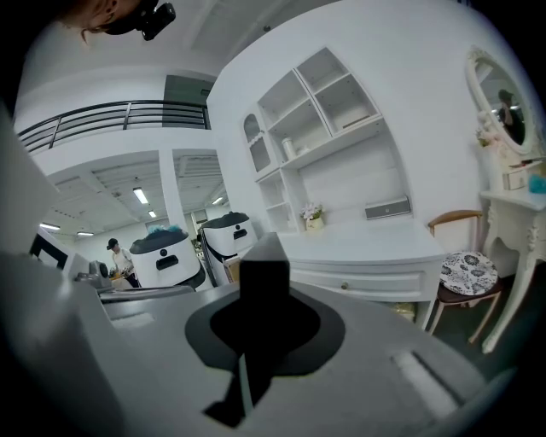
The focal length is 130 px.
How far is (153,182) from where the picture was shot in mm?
2379

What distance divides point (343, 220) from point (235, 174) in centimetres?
152.1

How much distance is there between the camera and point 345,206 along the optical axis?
0.862 meters

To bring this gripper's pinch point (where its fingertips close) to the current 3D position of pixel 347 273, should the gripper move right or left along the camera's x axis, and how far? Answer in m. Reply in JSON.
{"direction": "right", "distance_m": 0.254}

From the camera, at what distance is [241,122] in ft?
3.369

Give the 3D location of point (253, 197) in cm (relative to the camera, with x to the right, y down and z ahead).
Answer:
(-22.0, -24.2, 158.5)

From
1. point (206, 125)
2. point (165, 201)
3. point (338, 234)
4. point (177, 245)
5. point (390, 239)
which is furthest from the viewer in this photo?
point (206, 125)

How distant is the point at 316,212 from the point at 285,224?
1.399 feet

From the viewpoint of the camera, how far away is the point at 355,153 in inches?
28.44

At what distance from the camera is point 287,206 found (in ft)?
4.074

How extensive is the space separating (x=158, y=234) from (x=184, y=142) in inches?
68.66

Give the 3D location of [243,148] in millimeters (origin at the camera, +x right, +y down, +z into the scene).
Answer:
(-354, -866, 1510)

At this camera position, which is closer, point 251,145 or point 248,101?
point 251,145

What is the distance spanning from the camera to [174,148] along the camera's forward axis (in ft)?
5.211

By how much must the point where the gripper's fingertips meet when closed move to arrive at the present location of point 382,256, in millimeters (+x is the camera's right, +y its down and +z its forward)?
(326, 61, 188)

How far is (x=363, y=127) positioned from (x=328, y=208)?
0.607 metres

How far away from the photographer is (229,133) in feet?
5.399

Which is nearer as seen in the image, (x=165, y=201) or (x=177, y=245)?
(x=177, y=245)

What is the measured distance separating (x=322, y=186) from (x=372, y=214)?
432mm

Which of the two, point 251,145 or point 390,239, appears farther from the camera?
point 251,145

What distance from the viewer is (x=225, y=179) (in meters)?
2.016

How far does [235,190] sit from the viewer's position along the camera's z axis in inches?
72.67

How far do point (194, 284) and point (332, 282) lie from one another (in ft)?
3.186

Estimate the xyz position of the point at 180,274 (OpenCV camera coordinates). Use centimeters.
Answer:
(-67.2, 42.4, 79.1)

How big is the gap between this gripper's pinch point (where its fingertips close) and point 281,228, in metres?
1.064

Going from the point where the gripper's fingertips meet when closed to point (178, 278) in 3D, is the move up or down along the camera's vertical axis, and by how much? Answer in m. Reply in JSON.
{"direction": "down", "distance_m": 0.398}

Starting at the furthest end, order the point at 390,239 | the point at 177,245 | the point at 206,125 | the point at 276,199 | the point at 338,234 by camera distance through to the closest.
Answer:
the point at 206,125, the point at 276,199, the point at 177,245, the point at 338,234, the point at 390,239
